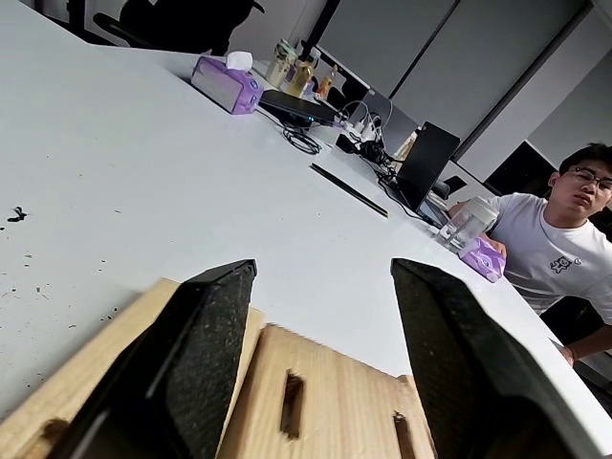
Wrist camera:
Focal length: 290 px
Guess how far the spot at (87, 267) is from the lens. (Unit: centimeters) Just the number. 17.2
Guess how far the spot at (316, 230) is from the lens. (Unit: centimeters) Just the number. 39.4
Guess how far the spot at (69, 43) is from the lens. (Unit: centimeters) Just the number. 36.9
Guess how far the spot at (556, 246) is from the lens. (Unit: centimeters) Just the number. 104.0
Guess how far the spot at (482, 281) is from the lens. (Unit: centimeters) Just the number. 73.2
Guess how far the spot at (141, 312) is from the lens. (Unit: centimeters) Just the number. 15.4
